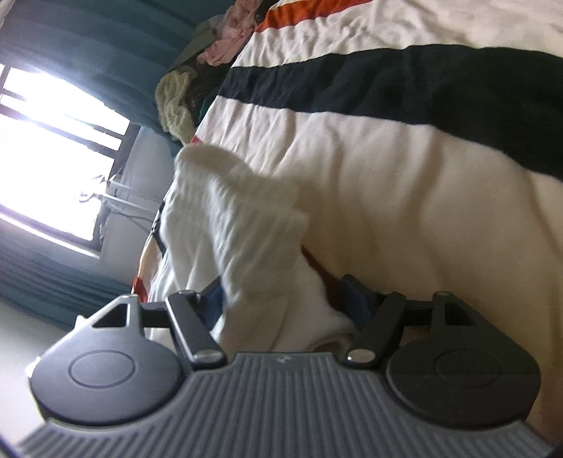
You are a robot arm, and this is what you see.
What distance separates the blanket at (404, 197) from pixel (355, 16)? around 288 mm
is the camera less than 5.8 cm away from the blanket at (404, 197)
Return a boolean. false
